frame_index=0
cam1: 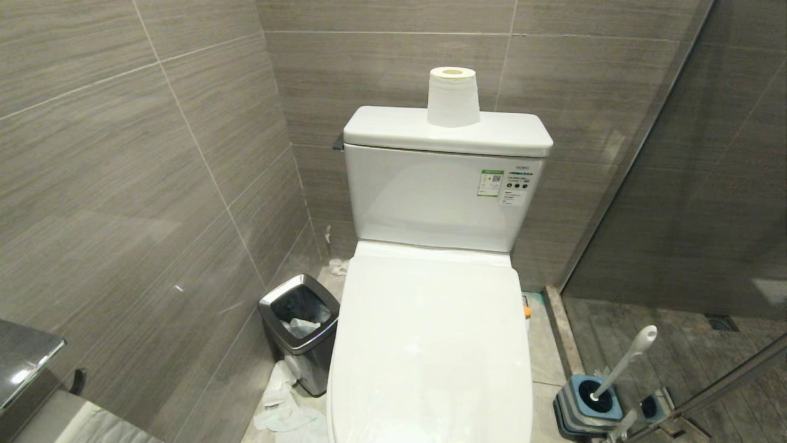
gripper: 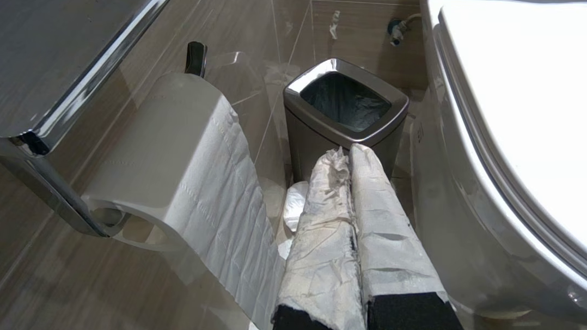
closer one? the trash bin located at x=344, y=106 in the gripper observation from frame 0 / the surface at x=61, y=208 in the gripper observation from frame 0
surface at x=61, y=208 in the gripper observation from frame 0
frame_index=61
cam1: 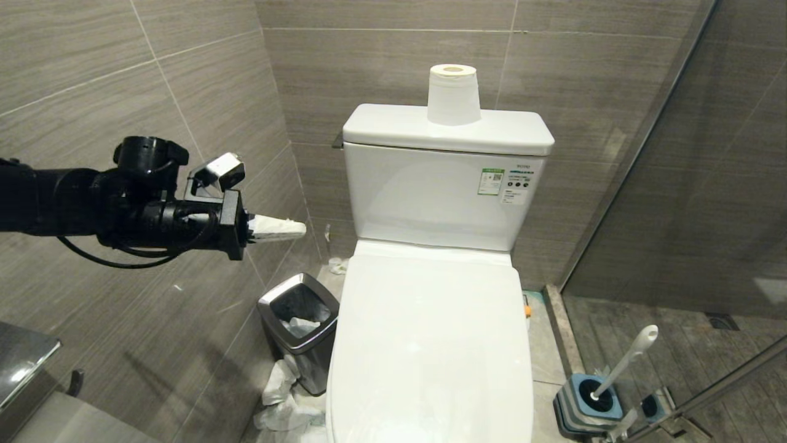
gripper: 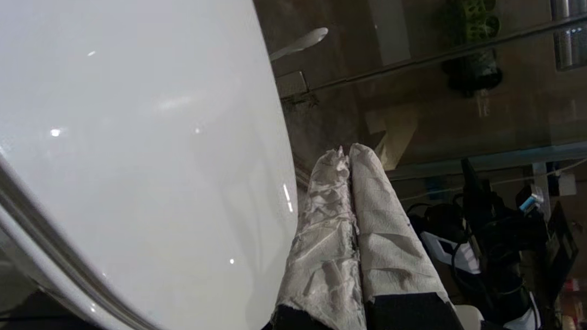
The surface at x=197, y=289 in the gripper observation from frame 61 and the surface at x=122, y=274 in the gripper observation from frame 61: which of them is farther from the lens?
surface at x=197, y=289 in the gripper observation from frame 61
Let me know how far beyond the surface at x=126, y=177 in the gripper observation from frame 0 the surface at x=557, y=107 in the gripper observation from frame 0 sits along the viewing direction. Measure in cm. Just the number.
21.3
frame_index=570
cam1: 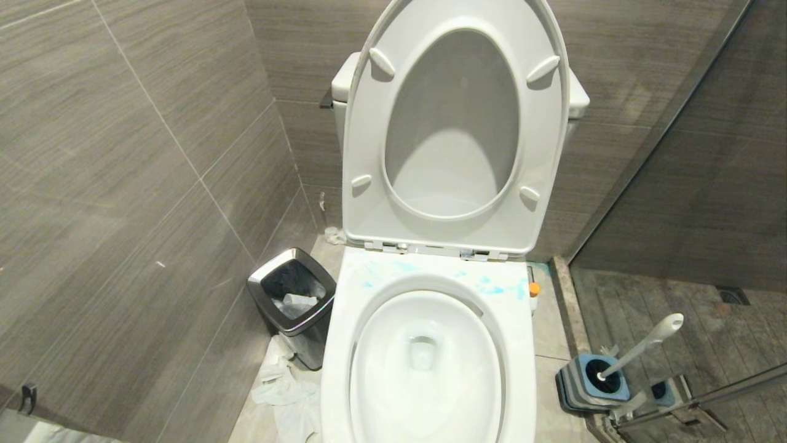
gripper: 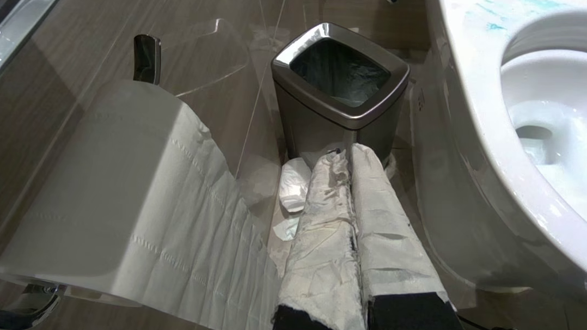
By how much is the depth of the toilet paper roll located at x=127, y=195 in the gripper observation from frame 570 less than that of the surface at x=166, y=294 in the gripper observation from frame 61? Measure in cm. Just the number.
18.3
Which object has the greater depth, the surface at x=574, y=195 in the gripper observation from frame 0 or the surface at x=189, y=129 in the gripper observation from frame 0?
surface at x=574, y=195 in the gripper observation from frame 0
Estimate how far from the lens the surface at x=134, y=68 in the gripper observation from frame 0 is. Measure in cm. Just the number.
30.1
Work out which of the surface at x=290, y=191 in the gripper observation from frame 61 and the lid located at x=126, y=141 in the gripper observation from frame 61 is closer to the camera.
lid located at x=126, y=141 in the gripper observation from frame 61
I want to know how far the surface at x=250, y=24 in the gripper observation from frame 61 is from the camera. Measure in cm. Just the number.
54.7
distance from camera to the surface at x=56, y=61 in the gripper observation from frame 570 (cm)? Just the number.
22.8
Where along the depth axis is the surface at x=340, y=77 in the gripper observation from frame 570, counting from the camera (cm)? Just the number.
73.4
